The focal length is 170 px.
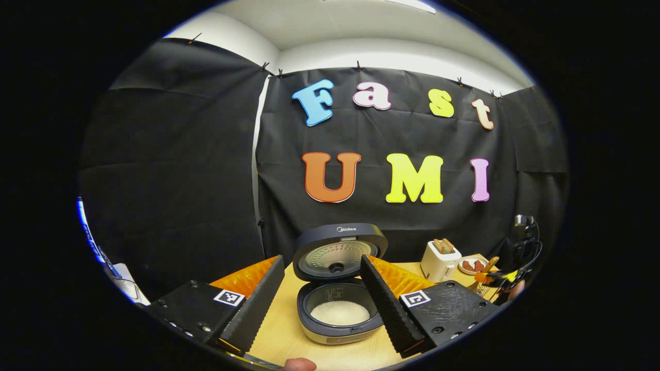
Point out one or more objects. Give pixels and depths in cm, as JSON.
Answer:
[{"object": "open rice cooker", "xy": [337, 288], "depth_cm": 39.7}]

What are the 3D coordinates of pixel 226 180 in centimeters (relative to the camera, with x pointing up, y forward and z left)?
(3.9, 69.2, 50.2)

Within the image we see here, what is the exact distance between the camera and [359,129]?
84.9 centimetres

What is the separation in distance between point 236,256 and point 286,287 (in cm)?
40.2

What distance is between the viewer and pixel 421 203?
78.4cm

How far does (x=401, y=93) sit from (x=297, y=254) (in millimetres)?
1071

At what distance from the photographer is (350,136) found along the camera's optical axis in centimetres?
86.1

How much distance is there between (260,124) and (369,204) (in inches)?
32.89

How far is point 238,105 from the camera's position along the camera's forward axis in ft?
2.26

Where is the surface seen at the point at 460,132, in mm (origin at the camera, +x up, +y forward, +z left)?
(376, 700, -792)

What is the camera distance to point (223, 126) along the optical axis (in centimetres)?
63.4

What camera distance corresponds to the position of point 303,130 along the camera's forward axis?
2.949ft

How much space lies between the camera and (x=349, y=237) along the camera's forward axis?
29.6 cm

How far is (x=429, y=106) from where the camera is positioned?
0.74 meters

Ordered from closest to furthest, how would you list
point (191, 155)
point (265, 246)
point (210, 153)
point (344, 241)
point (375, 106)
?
point (344, 241) < point (191, 155) < point (210, 153) < point (375, 106) < point (265, 246)

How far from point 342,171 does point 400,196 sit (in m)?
0.34

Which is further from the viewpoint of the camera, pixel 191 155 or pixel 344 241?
pixel 191 155
